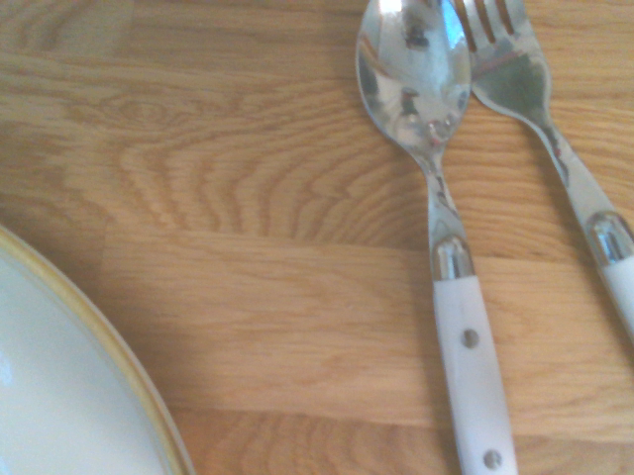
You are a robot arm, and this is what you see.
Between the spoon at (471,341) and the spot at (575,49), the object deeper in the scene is the spot at (575,49).
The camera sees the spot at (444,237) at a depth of 0.197 meters.
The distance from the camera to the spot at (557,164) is 0.210 meters.
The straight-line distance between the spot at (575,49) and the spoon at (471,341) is 0.117 meters.
